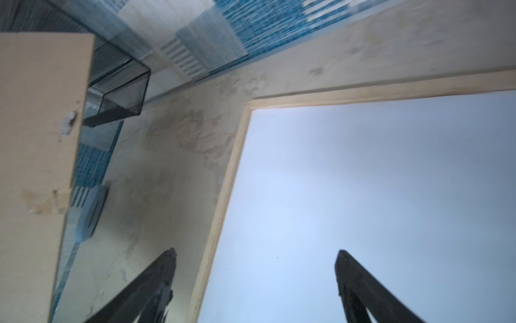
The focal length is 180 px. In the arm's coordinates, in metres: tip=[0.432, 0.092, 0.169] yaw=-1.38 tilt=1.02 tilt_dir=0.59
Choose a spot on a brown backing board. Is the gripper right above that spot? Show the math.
Brown backing board: pixel (420, 89)
Where the gripper would land: (322, 254)
Gap right in the image: about 0.135 m
Gap up in the image: about 0.157 m
Image right, in the arm's axes = (cos(yaw), sin(yaw)) = (cos(-1.38), sin(-1.38)) = (0.190, -0.982)
Image up, in the arm's axes = (-sin(yaw), cos(yaw)) = (0.982, 0.190)
Move = gap right * image right + gap up * image up = 0.135 * (0.190, -0.982) + 0.157 * (0.982, 0.190) = (0.180, -0.103) m
Goal = tip + move = (0.432, 0.092) + (0.180, -0.103) = (0.612, -0.011) m
Distance to move = sqrt(0.180^2 + (-0.103)^2) = 0.207 m
Lined up (within 0.02 m)? 0.207 >= 0.02, so no
